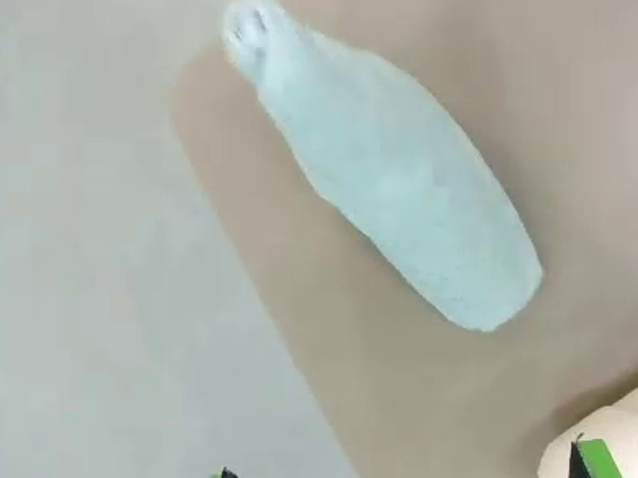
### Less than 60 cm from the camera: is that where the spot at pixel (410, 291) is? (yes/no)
Yes

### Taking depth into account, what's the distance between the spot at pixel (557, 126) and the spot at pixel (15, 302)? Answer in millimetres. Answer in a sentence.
The distance of the spot at pixel (557, 126) from the spot at pixel (15, 302) is about 1850 mm.

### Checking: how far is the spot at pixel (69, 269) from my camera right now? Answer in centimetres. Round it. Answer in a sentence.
In camera coordinates, the spot at pixel (69, 269) has a depth of 166 cm.

